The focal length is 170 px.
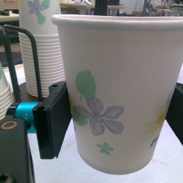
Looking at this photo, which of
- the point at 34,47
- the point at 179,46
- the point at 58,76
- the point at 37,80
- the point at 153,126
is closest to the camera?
the point at 179,46

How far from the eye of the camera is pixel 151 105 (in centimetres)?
7.2

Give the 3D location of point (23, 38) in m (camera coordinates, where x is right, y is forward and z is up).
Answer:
(-0.102, 0.258, 0.080)

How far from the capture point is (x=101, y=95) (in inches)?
2.79

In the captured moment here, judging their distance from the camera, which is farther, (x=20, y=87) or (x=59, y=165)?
(x=20, y=87)

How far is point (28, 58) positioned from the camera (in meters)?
0.267

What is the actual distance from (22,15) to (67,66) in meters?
0.211

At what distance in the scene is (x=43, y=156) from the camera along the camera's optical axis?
0.262 feet

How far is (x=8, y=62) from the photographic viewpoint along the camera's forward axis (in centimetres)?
21.8

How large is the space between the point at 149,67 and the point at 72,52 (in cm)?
3.2

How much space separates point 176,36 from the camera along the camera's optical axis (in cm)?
5.8

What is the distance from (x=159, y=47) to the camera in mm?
58

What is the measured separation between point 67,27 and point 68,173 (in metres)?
0.166

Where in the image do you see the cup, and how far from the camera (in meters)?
(117, 83), 0.066 meters

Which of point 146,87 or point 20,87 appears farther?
point 20,87

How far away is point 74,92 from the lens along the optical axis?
0.267 feet

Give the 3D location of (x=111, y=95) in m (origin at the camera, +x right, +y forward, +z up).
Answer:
(0.009, 0.069, -0.001)
